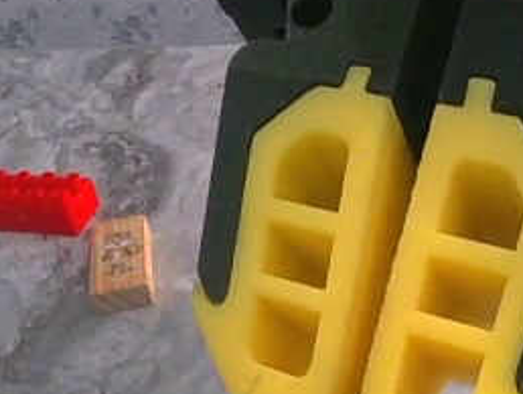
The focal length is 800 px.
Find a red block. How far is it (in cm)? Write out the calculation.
Location: (51, 204)
Edge pixels: (33, 233), (37, 172)
Span in the image = sqrt((37 - 33)^2 + (233 - 172)^2) = 61 px
Physical span: about 3.6 cm
Distance from the camera = focal length * physical span / span in the image = 800 * 3.6 / 61 = 47.2 cm
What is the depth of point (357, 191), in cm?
10.8
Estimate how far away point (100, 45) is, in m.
0.74
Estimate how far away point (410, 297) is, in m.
0.11
